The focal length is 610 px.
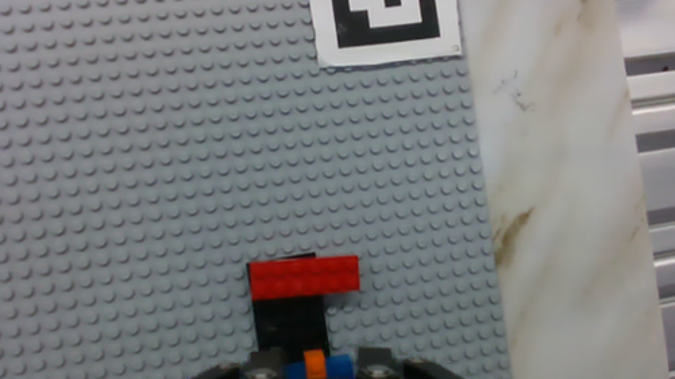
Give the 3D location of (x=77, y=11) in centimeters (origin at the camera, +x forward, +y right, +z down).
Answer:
(26.6, -11.3, -7.8)

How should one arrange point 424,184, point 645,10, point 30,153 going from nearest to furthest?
point 30,153 → point 424,184 → point 645,10

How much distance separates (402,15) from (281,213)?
110mm

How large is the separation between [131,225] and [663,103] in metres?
0.273

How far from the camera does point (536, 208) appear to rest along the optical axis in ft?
1.002

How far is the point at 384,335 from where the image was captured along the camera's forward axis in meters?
0.288

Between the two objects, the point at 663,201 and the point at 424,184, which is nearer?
the point at 424,184

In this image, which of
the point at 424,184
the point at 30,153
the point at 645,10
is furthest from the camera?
the point at 645,10

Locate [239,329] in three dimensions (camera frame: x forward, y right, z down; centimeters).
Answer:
(27.7, -4.5, 6.4)

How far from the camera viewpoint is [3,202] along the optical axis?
0.851ft

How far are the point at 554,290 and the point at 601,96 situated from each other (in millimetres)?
101

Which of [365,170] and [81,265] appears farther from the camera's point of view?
[365,170]

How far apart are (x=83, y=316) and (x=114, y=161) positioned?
69 millimetres

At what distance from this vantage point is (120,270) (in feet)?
0.874

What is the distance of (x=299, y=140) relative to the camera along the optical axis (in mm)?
283

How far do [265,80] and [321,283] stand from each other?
96 mm

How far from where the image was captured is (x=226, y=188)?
0.902 feet

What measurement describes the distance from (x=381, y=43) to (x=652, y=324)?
0.200 m

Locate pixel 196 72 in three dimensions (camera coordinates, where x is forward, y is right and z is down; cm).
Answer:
(27.5, -6.4, -5.3)

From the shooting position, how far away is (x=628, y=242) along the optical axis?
0.315 meters

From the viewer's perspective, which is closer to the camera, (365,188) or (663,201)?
(365,188)

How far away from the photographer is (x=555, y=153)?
308 millimetres

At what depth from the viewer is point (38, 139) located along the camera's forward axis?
0.261 meters
